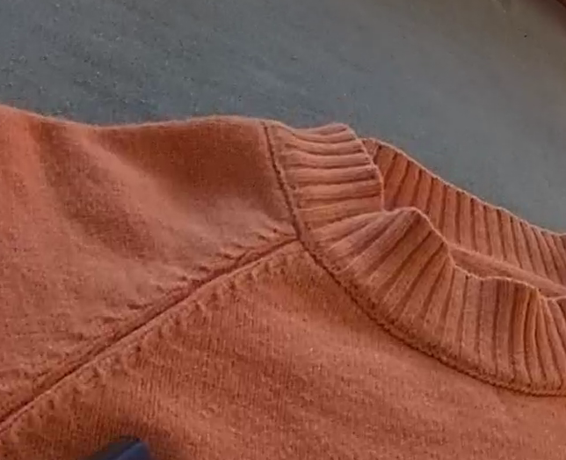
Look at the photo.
Say which is more distant from the camera: point [456, 434] or point [128, 419].
[A] point [456, 434] [B] point [128, 419]
A

Say which is more distant from the camera: point [542, 78] or point [279, 346].
[A] point [542, 78] [B] point [279, 346]
A

Say which is more distant from the camera: point [214, 227] or point [153, 78].
[A] point [153, 78] [B] point [214, 227]
A

Depth to point [143, 350], please.
[A] 1.3 in [B] 6.4 in [C] 2.9 in
B

Please give distance of point [214, 227] from point [143, 350].
[A] 2.1 in [B] 4.6 in [C] 1.4 in [D] 3.1 in
A

Calculate the distance from point [456, 434] to point [153, 78].
[A] 6.6 in [B] 3.6 in
A

Not the pixel distance, the real one: how far is point [128, 419] from point [279, 346]?
[A] 2.0 in [B] 3.0 in
A

